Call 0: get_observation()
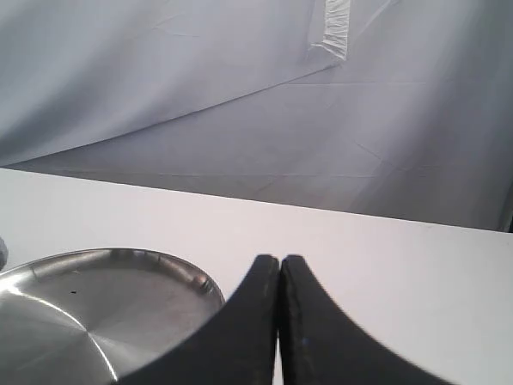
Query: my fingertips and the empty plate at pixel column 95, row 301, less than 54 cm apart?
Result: Yes
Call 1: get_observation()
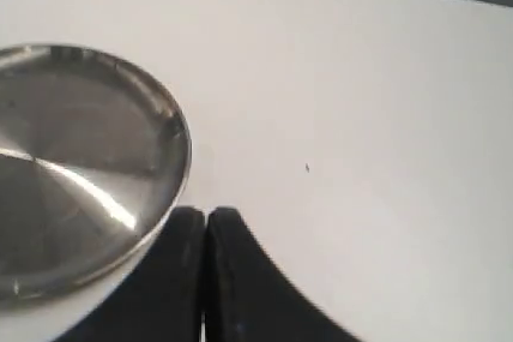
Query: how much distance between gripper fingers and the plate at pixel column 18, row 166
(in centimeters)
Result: Something like 39.9 cm.
